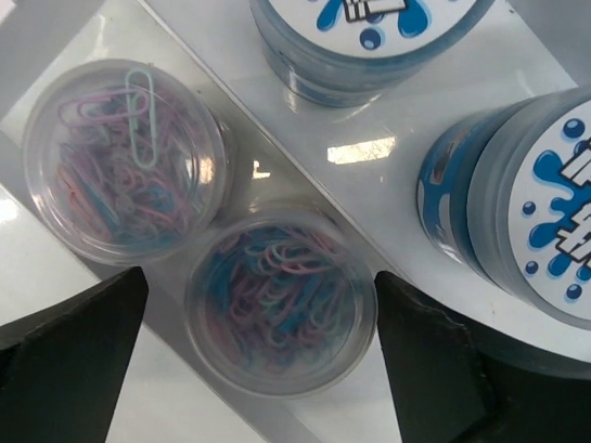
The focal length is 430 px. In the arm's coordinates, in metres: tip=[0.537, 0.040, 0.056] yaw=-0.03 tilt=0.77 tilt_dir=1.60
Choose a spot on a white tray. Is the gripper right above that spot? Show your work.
White tray: at (5, 49)
Going straight down, the gripper lands at: (258, 280)
Offset right in the image ≈ -0.088 m
Offset up in the image ≈ 0.080 m
Image right, in the arm's axes = (cos(yaw), sin(yaw)) = (cos(-0.03), sin(-0.03)) = (1.000, -0.030)
Image up, in the arm's axes = (-sin(yaw), cos(yaw)) = (0.030, 1.000)
Move = offset right × image right + offset up × image up = -0.088 × (1.000, -0.030) + 0.080 × (0.030, 1.000) = (-0.086, 0.083) m
Goal = tip + move = (0.537, 0.040) + (-0.086, 0.083) = (0.451, 0.123) m
Length of the move = √((-0.086)² + 0.083²) = 0.120 m
Lined up (within 0.02 m)? 0.120 ≥ 0.02, so no
